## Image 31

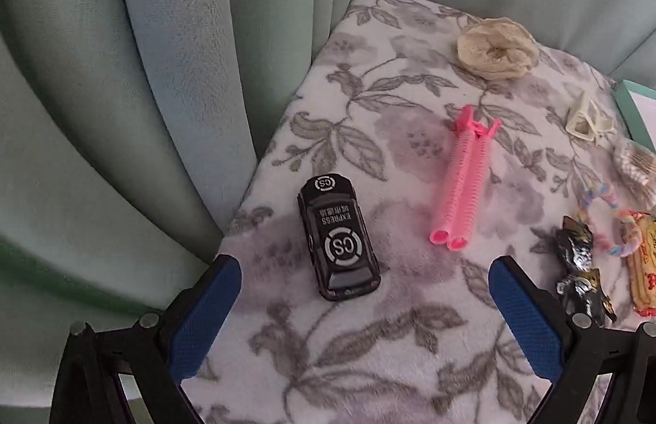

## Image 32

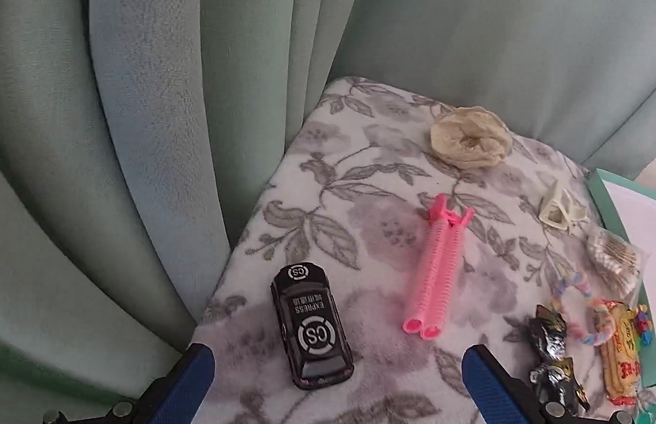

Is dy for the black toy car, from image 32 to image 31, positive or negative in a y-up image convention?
positive
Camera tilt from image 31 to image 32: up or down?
up
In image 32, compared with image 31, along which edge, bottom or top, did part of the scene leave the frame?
bottom
